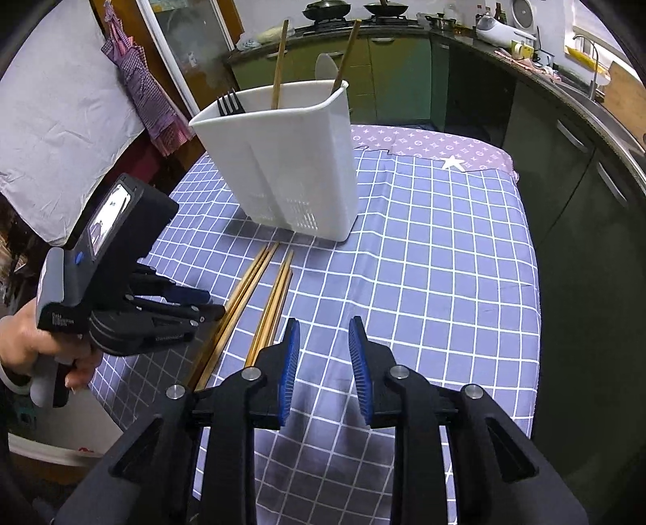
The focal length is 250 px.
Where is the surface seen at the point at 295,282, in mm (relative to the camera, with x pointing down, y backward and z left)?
(17, -258, 26)

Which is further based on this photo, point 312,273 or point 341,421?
point 312,273

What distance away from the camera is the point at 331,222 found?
0.24 metres

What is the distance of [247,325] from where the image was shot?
0.24 meters

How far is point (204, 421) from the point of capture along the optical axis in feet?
0.21

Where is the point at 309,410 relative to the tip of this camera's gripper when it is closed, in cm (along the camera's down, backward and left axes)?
(8.8, -6.0, 1.1)

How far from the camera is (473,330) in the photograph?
193 millimetres

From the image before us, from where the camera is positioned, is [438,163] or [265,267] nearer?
[265,267]

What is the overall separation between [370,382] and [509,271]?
0.23m

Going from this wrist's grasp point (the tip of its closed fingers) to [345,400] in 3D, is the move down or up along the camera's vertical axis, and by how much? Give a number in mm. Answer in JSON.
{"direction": "down", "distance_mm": 77}

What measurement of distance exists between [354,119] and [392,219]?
5.328ft

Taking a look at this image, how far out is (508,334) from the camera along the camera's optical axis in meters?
0.18

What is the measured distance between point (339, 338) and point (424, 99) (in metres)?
1.79

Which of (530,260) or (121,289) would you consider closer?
(121,289)

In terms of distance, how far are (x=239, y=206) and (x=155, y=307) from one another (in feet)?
0.72

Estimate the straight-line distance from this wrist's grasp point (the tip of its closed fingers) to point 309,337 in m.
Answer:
0.10

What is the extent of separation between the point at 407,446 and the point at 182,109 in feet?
4.61

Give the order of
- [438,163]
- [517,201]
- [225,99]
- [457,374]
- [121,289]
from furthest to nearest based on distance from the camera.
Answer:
1. [438,163]
2. [517,201]
3. [225,99]
4. [457,374]
5. [121,289]

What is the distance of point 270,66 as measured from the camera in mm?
1174

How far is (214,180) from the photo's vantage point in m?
0.40

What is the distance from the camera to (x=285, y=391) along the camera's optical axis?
0.255 feet

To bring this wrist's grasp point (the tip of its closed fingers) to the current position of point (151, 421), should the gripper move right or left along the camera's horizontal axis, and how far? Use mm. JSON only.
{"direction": "left", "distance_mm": 53}

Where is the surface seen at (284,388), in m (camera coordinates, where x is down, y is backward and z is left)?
(0.042, -0.078, 0.013)

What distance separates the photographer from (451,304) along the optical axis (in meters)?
0.21

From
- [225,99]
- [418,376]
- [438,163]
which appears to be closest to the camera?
[418,376]

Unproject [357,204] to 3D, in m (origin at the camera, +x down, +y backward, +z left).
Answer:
(-0.068, -0.268, -0.040)

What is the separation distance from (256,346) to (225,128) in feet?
0.65
